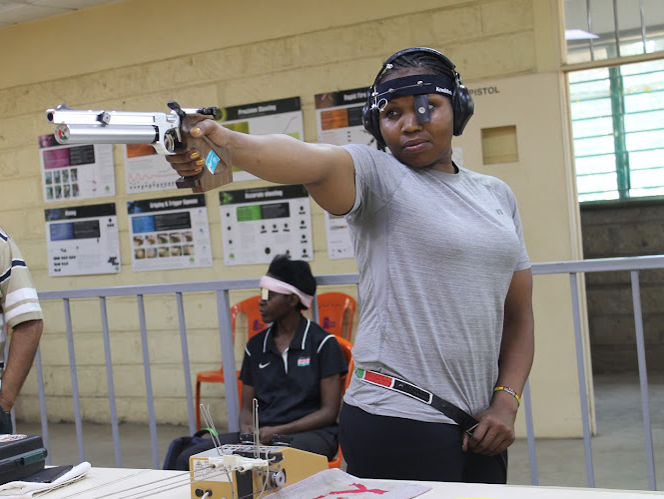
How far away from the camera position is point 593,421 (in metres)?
4.76

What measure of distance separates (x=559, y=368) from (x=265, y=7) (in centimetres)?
304

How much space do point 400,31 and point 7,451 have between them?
3815 mm

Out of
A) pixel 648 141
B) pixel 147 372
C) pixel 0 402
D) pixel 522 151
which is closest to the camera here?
pixel 0 402

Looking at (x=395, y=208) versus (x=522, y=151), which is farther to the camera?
(x=522, y=151)

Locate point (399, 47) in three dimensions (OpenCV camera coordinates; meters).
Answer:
(0.43, -1.28, 4.86)

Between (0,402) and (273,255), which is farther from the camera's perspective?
(273,255)

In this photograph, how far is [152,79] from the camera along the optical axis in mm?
5567

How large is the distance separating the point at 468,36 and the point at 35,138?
11.3 feet

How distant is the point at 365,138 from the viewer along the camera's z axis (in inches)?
194

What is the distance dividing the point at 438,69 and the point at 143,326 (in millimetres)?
1964

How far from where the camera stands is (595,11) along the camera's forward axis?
4.85 meters

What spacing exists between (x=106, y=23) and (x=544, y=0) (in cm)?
317

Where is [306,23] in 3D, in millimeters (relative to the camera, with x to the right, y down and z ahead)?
(-174, -1509, 5095)

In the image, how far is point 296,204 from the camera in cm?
518

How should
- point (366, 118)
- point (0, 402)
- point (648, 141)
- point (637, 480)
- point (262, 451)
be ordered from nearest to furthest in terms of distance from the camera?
point (262, 451)
point (366, 118)
point (0, 402)
point (637, 480)
point (648, 141)

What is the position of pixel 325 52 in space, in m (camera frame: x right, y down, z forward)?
(-0.05, -1.30, 5.05)

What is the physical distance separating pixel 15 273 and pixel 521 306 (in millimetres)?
1649

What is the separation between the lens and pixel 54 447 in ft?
17.5

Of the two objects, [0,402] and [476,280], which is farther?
[0,402]

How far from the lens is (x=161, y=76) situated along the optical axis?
218 inches

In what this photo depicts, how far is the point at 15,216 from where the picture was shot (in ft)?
20.0

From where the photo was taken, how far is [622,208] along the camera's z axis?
286 inches
